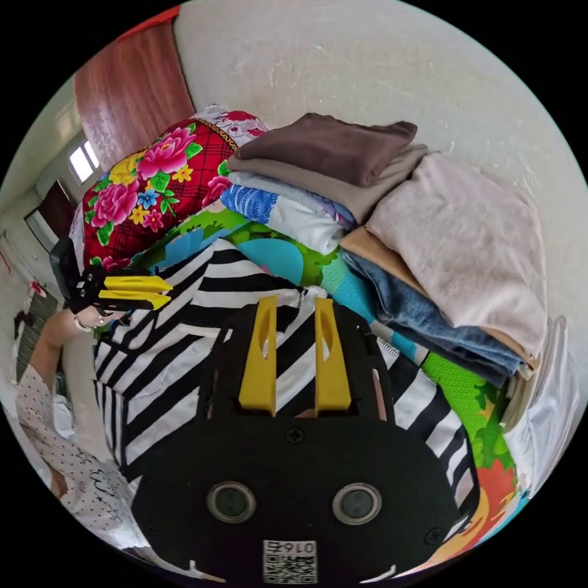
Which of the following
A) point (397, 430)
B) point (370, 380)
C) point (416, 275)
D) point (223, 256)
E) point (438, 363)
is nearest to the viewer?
point (397, 430)

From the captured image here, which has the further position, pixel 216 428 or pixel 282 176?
pixel 282 176

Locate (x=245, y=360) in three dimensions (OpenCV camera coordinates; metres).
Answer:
(-0.021, 0.029, 0.073)

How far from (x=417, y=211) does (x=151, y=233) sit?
0.788 m

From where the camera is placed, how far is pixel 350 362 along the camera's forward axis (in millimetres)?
72

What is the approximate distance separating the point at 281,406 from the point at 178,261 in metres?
0.485

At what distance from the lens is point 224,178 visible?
0.590 meters

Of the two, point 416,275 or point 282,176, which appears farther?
point 282,176

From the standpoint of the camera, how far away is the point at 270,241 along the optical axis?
447 millimetres

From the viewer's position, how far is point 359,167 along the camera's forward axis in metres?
0.252

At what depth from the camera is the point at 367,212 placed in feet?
0.919

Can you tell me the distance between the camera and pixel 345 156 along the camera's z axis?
26.2cm

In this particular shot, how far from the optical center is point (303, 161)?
12.06 inches

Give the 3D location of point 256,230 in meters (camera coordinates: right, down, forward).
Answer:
(-0.108, -0.183, 0.484)

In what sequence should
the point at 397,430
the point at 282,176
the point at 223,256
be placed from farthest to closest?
the point at 223,256 > the point at 282,176 > the point at 397,430

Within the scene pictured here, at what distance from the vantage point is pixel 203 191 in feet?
1.871

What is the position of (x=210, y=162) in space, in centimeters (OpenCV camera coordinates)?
(-32.5, -51.7, 53.9)

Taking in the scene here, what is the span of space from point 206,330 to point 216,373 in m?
0.287

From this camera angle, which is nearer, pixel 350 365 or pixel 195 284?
pixel 350 365

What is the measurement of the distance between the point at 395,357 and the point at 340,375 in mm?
201

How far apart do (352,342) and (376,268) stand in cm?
20.0

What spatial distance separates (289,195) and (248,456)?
440 mm

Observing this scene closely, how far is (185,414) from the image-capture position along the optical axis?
0.760 feet
